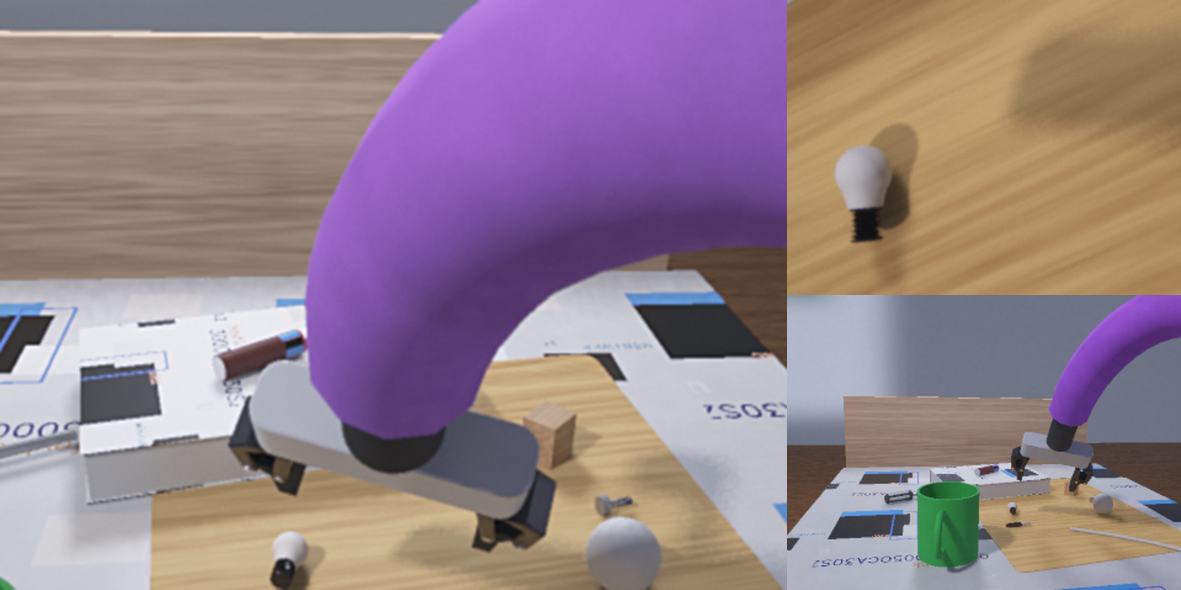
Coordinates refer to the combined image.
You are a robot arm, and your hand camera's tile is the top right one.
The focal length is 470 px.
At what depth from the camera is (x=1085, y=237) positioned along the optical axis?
0.17 m

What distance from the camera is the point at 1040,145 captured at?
0.574 ft

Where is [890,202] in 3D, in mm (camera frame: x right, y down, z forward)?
(-36, 21, 187)

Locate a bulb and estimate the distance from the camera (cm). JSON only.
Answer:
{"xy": [864, 189], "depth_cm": 17.2}

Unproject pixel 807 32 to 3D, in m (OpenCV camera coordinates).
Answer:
(-0.074, -0.049, 0.204)

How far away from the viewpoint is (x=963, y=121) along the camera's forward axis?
0.601 feet

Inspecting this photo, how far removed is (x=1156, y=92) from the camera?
0.546 ft

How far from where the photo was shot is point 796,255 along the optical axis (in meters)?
0.20

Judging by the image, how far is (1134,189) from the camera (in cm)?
16.5

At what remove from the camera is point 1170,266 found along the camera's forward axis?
0.524 ft

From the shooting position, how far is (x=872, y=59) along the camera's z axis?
195 millimetres
